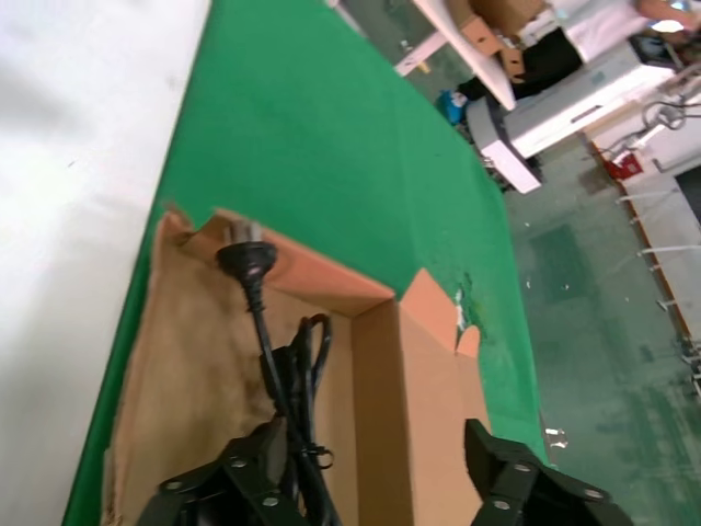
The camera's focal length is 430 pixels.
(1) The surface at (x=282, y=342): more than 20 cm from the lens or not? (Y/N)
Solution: Y.
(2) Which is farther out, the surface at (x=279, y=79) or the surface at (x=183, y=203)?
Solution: The surface at (x=279, y=79).
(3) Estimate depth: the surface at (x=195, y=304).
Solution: Approx. 28.5 cm.
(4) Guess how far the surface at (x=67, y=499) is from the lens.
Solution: Approx. 20.3 cm.
